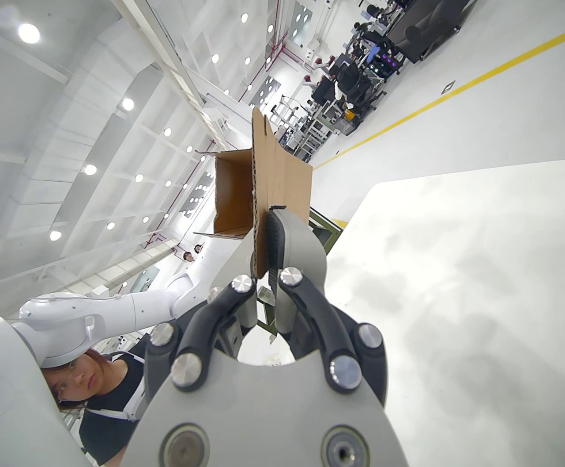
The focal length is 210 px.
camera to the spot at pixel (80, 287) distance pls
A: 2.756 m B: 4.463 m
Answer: B
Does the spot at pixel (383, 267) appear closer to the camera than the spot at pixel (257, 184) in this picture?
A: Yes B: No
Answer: B
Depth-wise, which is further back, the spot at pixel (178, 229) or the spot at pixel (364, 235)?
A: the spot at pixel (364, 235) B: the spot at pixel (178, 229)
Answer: B
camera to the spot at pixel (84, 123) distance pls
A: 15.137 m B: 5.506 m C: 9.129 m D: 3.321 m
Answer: D
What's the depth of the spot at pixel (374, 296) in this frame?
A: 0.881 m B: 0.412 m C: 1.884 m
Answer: B
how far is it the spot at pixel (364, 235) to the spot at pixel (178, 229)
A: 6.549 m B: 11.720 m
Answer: A
